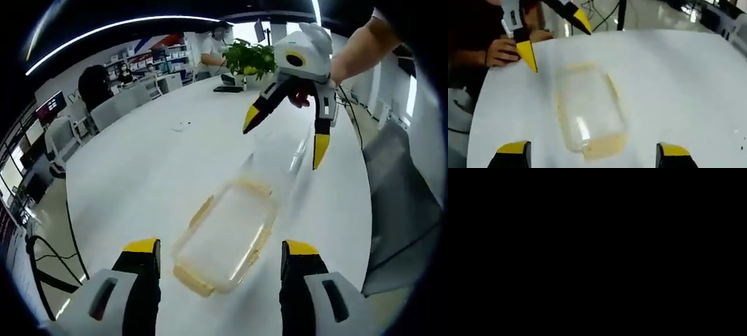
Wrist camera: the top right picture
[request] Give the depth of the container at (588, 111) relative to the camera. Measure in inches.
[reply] ~9.5 in
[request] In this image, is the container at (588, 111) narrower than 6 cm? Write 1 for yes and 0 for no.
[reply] 0
